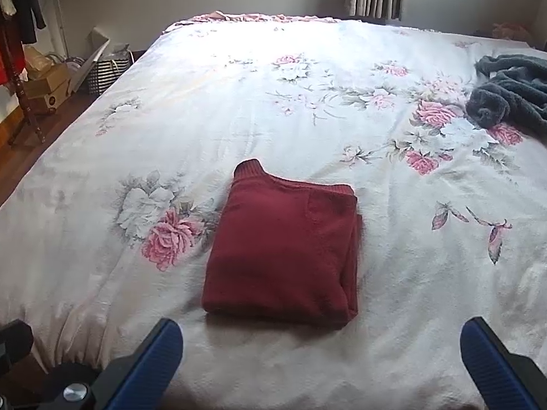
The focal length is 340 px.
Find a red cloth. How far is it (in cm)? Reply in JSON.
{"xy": [285, 241], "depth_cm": 53.2}
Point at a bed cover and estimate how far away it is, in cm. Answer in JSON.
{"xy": [100, 243], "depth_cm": 55.0}
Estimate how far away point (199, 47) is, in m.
1.184
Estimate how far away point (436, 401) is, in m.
0.408
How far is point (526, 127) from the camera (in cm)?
86.8
